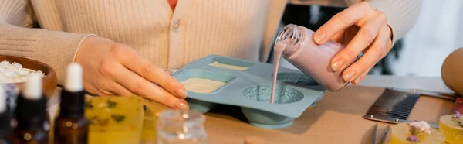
Any idea how wide the bottle cap at (72, 94) is?
Answer: approx. 0.9 in
Along its longest axis, how long is the bottle cap at (72, 94)?
Answer: approx. 2.1 in
Work out which of the teal silicone mold and the bottle cap at (72, 94) is closer to the camera.
Answer: the bottle cap
